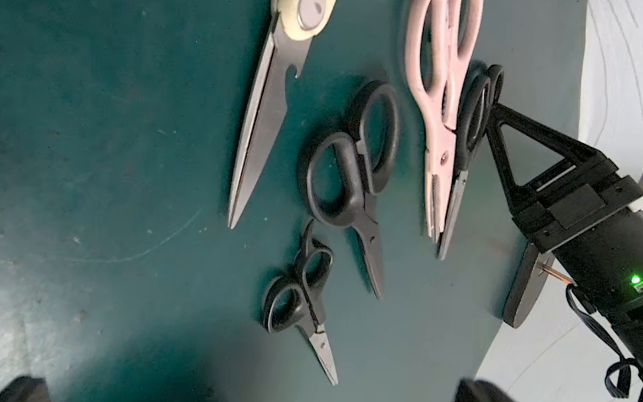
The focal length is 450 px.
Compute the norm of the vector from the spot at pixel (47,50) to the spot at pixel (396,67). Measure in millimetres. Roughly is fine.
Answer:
179
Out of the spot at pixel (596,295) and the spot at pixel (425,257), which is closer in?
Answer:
spot at pixel (596,295)
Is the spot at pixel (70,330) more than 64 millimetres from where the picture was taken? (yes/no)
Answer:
Yes.
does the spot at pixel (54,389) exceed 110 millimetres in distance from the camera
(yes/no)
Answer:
Yes.
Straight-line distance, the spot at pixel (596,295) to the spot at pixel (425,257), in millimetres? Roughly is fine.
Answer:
117
